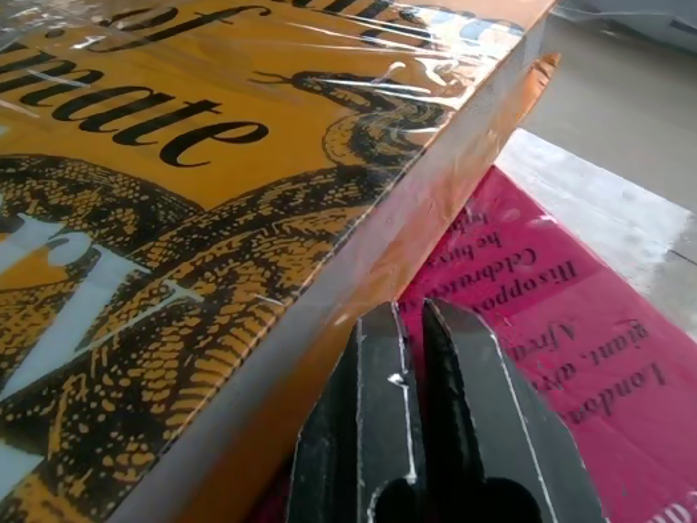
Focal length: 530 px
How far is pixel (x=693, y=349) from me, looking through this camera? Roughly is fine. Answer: I'd say 4 in.
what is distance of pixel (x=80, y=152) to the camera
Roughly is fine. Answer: Roughly 4 in.
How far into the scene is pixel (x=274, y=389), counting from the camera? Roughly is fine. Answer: About 3 in from the camera.
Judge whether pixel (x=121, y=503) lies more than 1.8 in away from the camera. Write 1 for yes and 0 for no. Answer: 1
